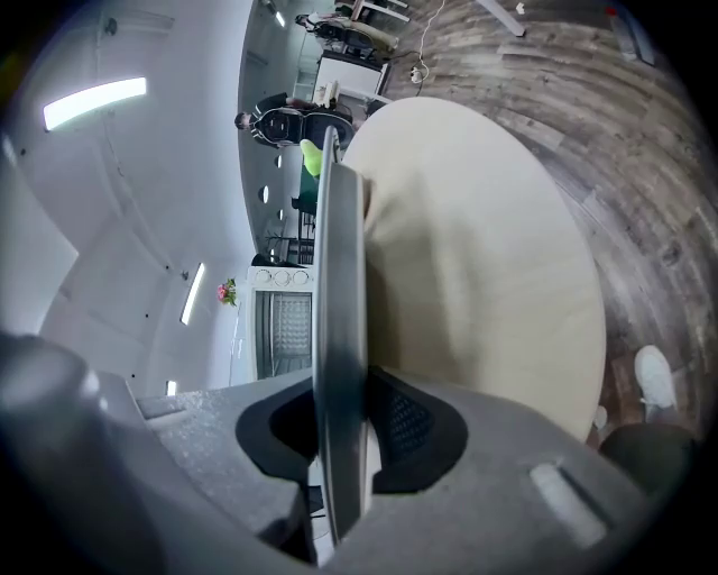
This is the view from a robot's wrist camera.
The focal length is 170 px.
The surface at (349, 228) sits 10 centimeters from the camera.
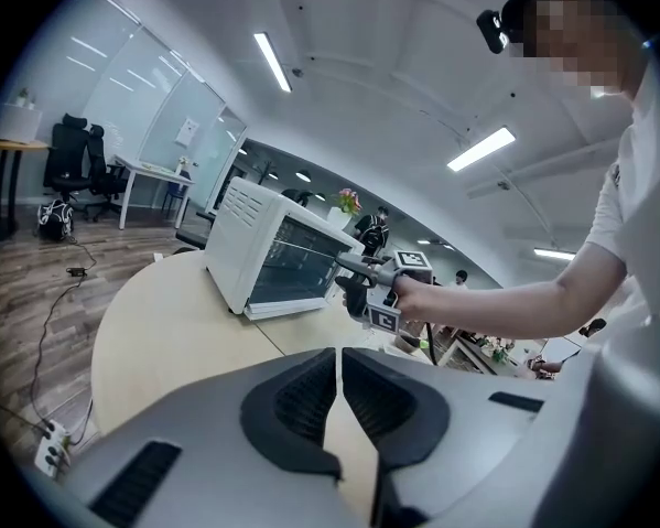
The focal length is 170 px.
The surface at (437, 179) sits 294 centimeters from the camera.
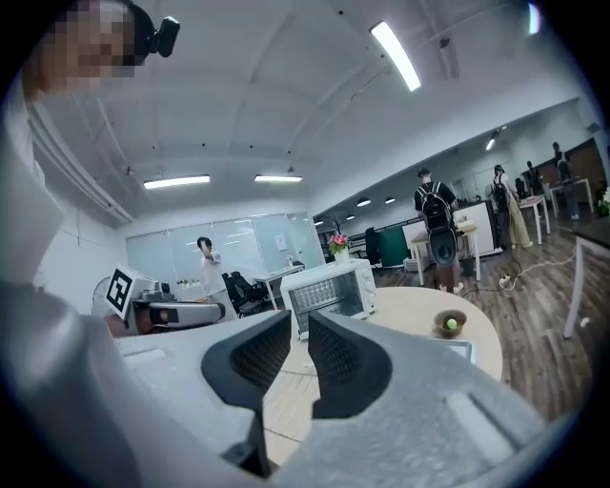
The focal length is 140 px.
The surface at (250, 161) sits 325 centimeters from the camera.
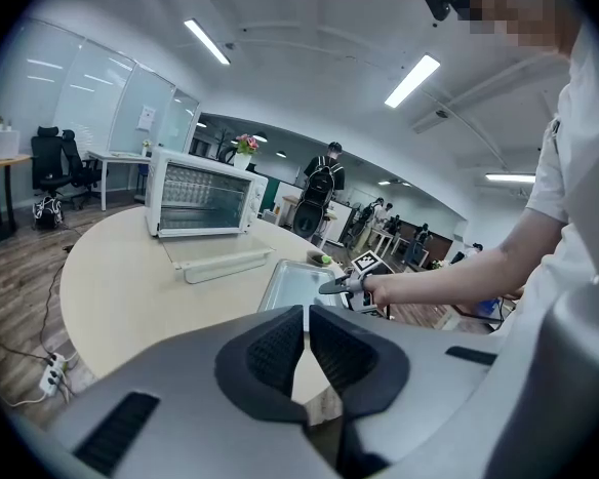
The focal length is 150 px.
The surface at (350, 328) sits 7 centimeters from the camera.
